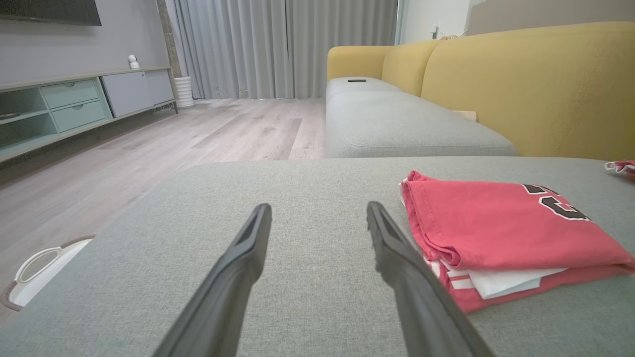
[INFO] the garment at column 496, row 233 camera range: 246 mm
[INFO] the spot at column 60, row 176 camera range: 1317 mm
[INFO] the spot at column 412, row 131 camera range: 750 mm
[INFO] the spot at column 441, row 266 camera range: 228 mm
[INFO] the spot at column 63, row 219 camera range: 953 mm
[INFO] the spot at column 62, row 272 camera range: 269 mm
